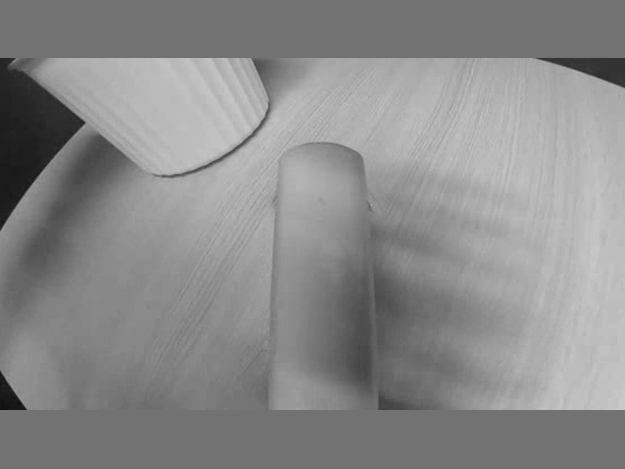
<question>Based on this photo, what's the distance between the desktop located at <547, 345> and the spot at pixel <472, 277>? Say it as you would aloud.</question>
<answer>six centimetres</answer>
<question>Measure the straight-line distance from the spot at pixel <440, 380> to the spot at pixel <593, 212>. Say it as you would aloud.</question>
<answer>fifteen centimetres</answer>
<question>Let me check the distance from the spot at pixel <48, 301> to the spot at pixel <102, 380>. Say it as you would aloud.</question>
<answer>ten centimetres</answer>
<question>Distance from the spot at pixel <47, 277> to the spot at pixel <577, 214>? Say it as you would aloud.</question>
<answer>thirty-eight centimetres</answer>
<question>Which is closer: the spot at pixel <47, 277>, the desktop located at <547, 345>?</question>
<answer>the desktop located at <547, 345></answer>
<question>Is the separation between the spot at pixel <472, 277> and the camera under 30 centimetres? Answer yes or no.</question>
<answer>yes</answer>
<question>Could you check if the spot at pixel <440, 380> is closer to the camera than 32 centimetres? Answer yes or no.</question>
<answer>yes</answer>
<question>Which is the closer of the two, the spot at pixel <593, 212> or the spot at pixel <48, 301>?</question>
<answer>the spot at pixel <593, 212></answer>
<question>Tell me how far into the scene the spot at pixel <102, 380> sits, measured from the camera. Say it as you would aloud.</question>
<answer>eighteen centimetres</answer>
